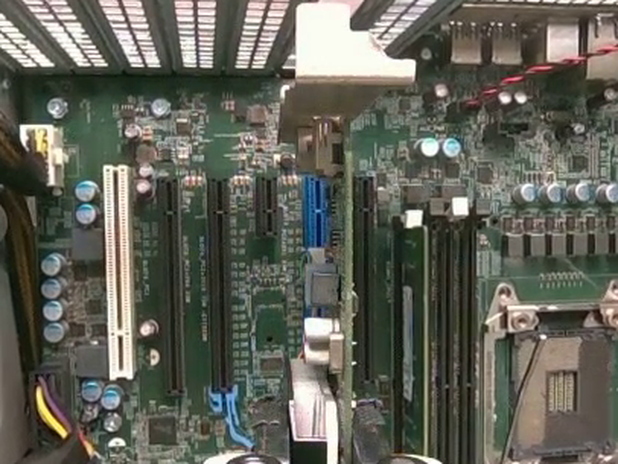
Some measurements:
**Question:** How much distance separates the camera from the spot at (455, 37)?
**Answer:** roughly 25.2 cm

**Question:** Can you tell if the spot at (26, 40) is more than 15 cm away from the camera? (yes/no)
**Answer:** yes

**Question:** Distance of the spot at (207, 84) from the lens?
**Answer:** roughly 25.1 cm

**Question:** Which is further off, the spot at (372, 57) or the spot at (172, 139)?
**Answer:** the spot at (172, 139)

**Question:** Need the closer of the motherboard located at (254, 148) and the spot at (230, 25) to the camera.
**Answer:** the spot at (230, 25)

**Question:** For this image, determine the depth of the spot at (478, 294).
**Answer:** roughly 27.3 cm

